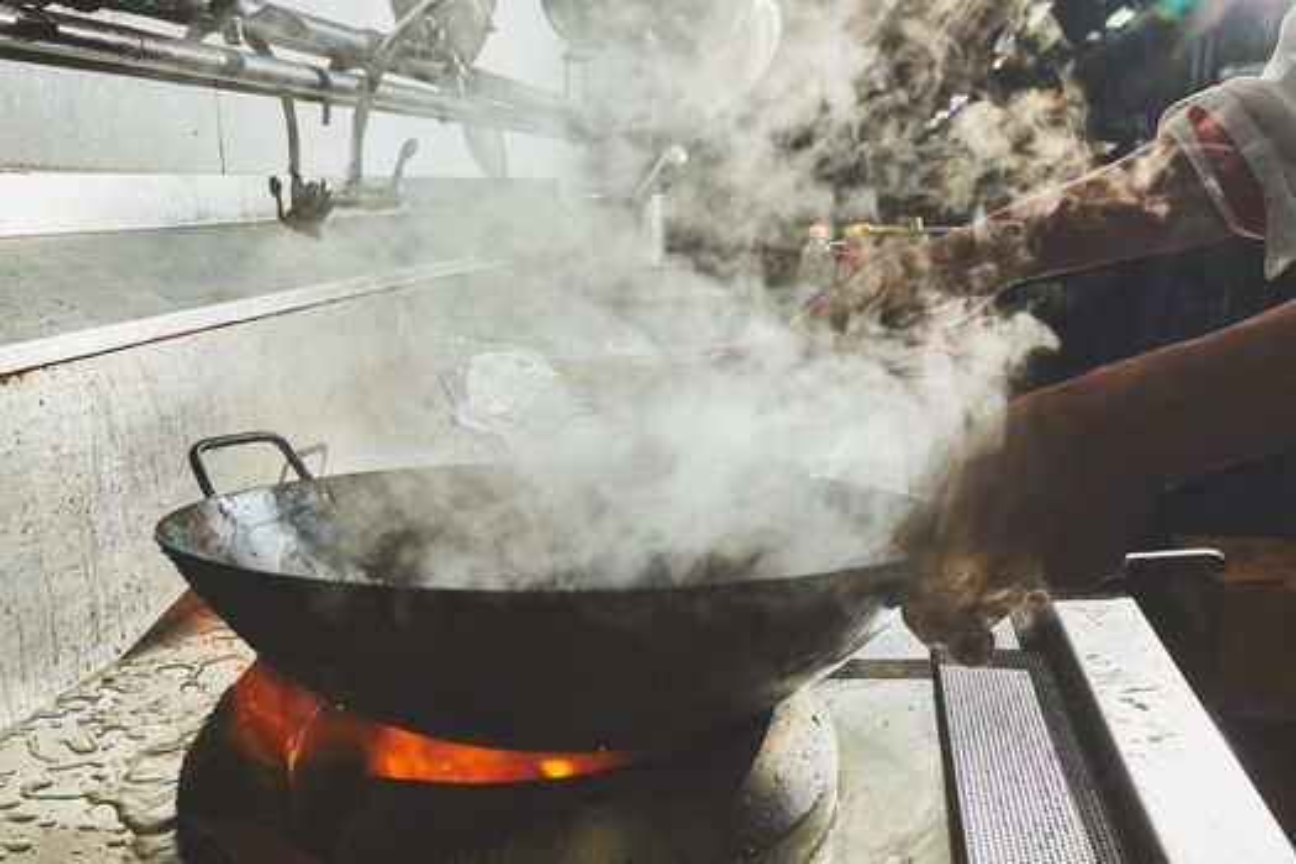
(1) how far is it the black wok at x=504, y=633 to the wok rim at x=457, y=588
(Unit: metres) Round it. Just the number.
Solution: 0.04
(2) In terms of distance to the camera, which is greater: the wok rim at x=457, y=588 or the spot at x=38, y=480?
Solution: spot at x=38, y=480
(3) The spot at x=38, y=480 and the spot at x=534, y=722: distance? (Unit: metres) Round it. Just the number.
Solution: 0.49
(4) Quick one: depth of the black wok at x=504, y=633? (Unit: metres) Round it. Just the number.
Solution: 0.66
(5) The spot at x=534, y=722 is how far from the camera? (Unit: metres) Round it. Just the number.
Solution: 0.72
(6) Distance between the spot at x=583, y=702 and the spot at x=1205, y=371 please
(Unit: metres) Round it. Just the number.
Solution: 0.43
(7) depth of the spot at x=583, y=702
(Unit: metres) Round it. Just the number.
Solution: 0.71
